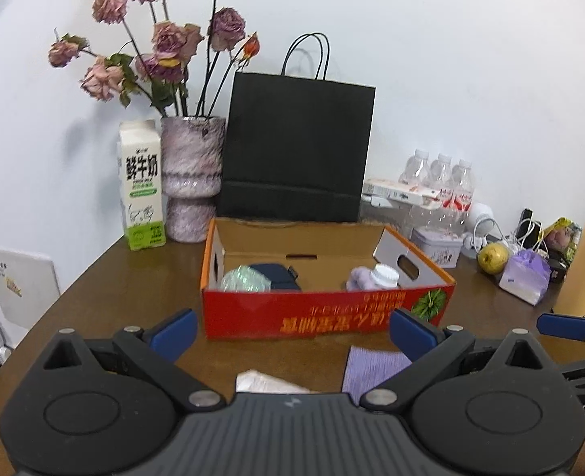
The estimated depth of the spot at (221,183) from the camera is 52.7 cm.
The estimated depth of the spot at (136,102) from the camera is 56.0 cm.
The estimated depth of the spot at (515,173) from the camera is 64.6 cm.
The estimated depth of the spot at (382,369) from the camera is 30.0 cm.
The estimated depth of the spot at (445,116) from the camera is 59.5 cm.
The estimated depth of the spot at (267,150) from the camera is 51.2 cm.
